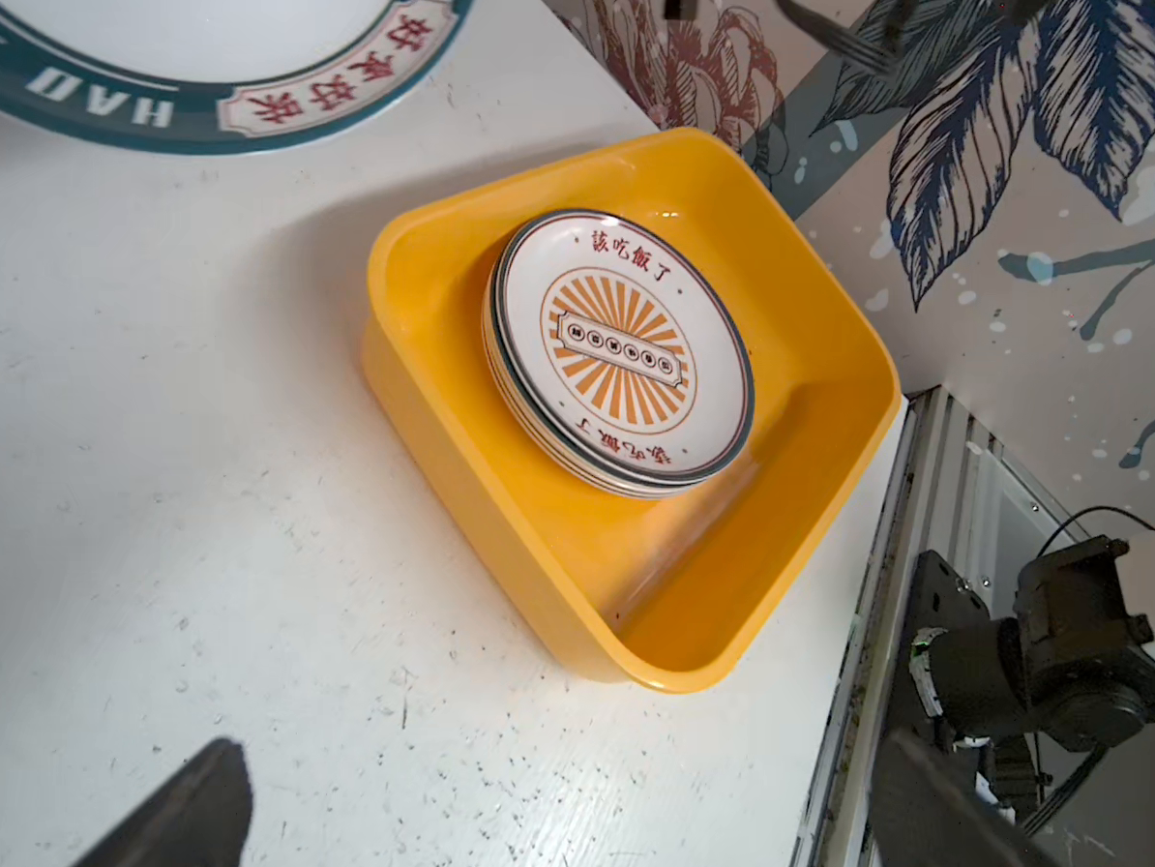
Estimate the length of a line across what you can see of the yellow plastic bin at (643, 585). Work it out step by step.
Real size ≈ 24.7 cm
Opposite edges: (488, 186), (784, 591)
Size in pixels = √((784 − 488)² + (591 − 186)²) = 502 px
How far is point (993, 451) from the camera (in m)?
0.658
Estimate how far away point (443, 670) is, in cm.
29.8
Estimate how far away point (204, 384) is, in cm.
30.0
